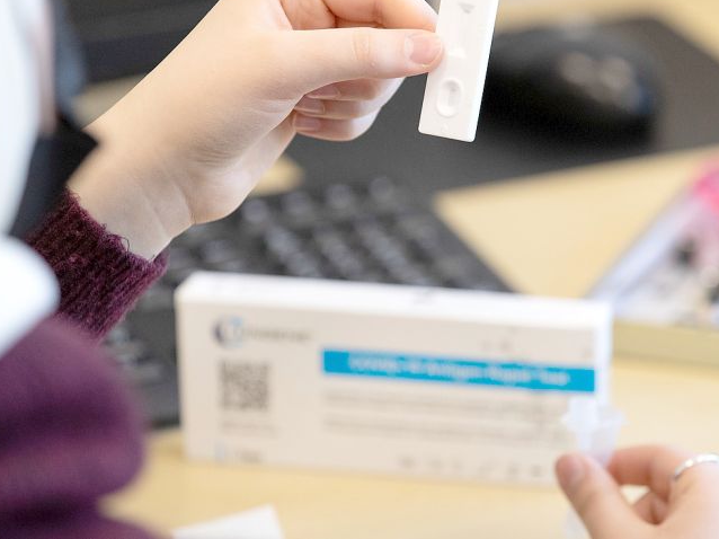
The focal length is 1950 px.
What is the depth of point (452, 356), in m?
0.773
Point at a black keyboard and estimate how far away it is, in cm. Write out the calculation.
Location: (294, 249)
Edge pixels: (105, 344), (433, 215)
Apparent span = sqrt((433 - 105)**2 + (344 - 215)**2) = 352 px
Real span ~ 16.6 cm
Distance = focal length * real span / apparent span = 1950 * 16.6 / 352 = 92.0 cm
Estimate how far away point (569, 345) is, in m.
0.762
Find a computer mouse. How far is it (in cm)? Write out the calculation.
Location: (570, 82)
Edge pixels: (487, 73), (658, 94)
Apparent span = sqrt((658 - 487)**2 + (94 - 73)**2) = 172 px
Real span ~ 9.6 cm
Distance = focal length * real span / apparent span = 1950 * 9.6 / 172 = 108.8 cm
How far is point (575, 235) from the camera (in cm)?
97.0
